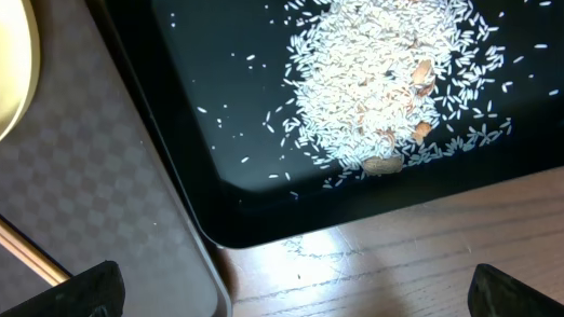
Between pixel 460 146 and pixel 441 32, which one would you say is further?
pixel 460 146

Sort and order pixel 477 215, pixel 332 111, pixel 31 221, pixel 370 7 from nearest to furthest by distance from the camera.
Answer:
pixel 370 7 → pixel 332 111 → pixel 477 215 → pixel 31 221

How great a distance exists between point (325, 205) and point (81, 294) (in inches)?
7.40

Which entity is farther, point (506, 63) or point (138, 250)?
point (138, 250)

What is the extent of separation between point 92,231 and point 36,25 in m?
0.155

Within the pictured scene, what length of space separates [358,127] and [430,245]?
0.374ft

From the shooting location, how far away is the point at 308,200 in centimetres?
26.0

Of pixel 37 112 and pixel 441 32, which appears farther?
pixel 37 112

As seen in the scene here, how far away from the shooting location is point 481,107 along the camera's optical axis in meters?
0.234

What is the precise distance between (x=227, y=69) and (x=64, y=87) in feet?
0.387

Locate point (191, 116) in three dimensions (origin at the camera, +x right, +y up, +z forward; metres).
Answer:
(-0.063, 0.029, 0.250)

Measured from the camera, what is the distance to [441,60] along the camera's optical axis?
0.743 ft

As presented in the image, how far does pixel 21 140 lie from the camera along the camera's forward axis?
0.870ft

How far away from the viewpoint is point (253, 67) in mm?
238

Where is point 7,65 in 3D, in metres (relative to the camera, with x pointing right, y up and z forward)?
(-0.188, 0.064, 0.244)

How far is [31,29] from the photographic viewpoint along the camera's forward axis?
0.764ft

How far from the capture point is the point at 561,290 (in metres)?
0.273

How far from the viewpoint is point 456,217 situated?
0.858ft

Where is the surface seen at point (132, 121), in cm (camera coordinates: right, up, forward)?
(-10.7, 2.7, 25.4)

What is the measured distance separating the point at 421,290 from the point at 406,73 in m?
0.177

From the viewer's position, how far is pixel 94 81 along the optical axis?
0.248 metres

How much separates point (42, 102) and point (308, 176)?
0.653 feet

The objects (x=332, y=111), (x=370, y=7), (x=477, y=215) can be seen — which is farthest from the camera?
(x=477, y=215)
